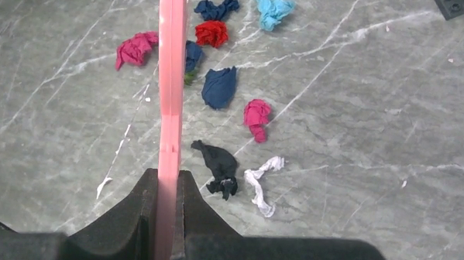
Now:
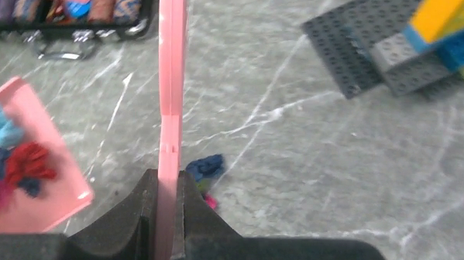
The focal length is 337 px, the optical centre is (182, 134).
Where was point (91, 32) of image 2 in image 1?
out of view
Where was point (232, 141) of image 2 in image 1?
[305, 64]
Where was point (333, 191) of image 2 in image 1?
[419, 122]
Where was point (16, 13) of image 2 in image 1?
out of view
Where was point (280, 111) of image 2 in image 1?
[364, 32]
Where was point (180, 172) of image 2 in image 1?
on the gripper
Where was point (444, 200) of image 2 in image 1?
out of view
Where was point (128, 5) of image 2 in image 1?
out of view
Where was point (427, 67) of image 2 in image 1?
out of view
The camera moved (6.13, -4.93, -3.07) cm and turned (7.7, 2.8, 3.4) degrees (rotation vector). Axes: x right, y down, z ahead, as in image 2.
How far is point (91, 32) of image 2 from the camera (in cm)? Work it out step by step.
Match in image 1: out of view, so can't triangulate
Depth ≈ 52.8 cm
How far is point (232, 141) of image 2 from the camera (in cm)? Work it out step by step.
Match in image 1: (305, 64)
Lens distortion: small
Without the rotation = (305, 64) rotated by (-7.7, -2.8, -3.4) degrees = (282, 105)
Parallax in x = 282 - 232 = 50 px
Pixels from centre = 282 - 182 = 100 px
Depth = (focal length · move right - pixels from centre · move ahead) / parallax = (337 · 6.13 - 100 · (-3.07)) / 50 = (2065.81 - (-307)) / 50 = 2372.81 / 50 = 47.5 cm
